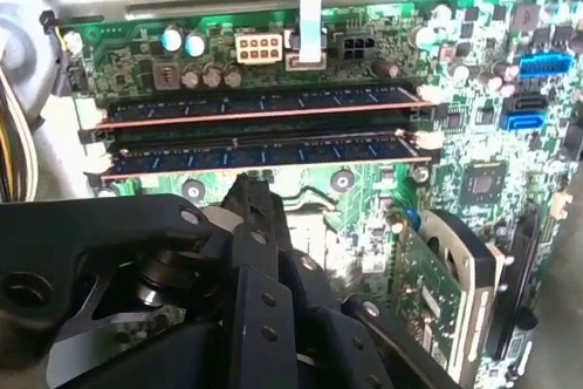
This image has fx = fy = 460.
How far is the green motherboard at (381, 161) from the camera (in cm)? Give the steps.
Physical size ≈ 22.2 cm
Edges: (102, 179), (580, 149)
Size in pixels = √((580 − 102)² + (179 − 149)²) = 479 px
Distance from the camera = focal length × physical size ÷ size in pixels = 460 × 22.2 ÷ 479 = 21.3 cm
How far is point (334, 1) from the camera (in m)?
0.200
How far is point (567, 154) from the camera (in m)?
0.223
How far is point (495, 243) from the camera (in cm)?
25.1
